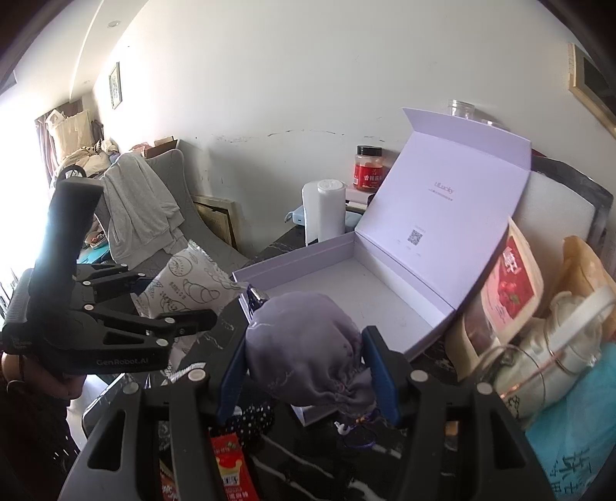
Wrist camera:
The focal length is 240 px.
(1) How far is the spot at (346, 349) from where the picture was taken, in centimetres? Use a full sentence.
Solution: From the viewpoint of this photo, the spot at (346, 349) is 9.8 centimetres away.
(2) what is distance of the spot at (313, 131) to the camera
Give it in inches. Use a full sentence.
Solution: The spot at (313, 131) lies at roughly 22.6 inches from the camera.
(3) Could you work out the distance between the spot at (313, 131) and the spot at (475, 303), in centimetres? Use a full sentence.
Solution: A string stretched from the spot at (313, 131) to the spot at (475, 303) would measure 56.7 centimetres.
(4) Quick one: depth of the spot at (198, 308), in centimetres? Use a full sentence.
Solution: The estimated depth of the spot at (198, 308) from the camera is 16.6 centimetres.
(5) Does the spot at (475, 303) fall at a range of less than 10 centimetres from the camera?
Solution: No
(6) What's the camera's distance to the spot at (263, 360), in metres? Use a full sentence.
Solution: Relative to the camera, the spot at (263, 360) sits at a depth of 0.095 metres.
